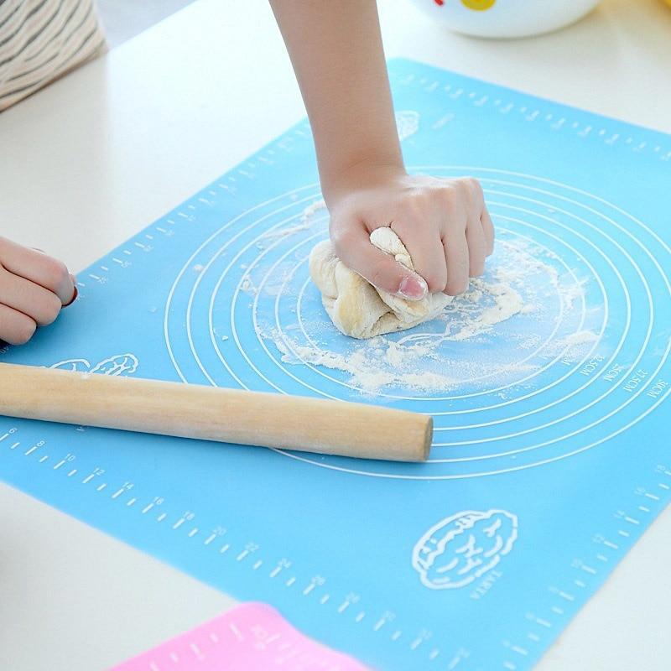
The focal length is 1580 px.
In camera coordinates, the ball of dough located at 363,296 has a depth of 87.3 centimeters.
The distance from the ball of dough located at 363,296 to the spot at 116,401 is 15.1 centimeters.
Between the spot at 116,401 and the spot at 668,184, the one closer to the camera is the spot at 116,401.
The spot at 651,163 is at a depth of 99.6 centimeters.
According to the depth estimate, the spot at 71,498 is 79.6 centimeters from the camera.
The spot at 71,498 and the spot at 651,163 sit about 43.2 centimeters from each other.
